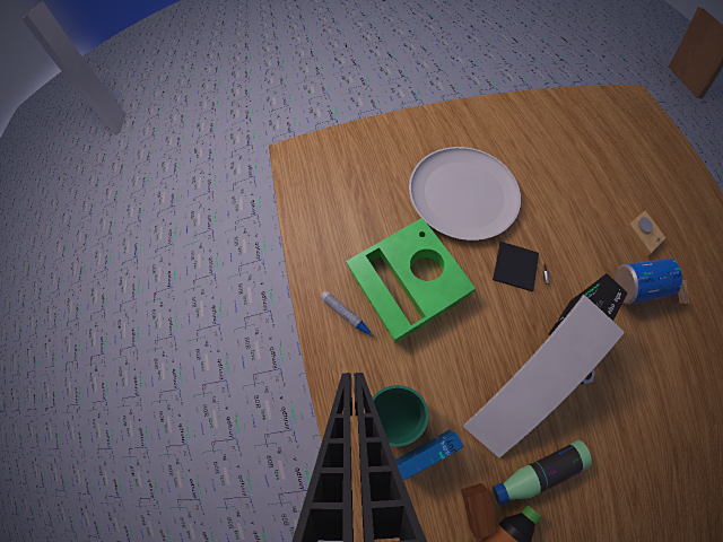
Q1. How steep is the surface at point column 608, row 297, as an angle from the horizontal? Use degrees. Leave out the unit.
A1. 0

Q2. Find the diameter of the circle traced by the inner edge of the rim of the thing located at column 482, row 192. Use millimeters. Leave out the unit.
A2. 190

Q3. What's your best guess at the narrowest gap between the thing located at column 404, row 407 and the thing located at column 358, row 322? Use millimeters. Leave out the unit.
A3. 81

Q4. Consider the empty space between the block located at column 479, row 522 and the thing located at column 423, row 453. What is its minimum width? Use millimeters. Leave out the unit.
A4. 67

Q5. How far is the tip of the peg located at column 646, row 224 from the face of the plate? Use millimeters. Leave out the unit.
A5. 8

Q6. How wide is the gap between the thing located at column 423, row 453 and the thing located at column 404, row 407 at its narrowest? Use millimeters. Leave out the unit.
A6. 18

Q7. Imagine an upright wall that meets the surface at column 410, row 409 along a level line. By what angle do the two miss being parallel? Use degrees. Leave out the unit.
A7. 89

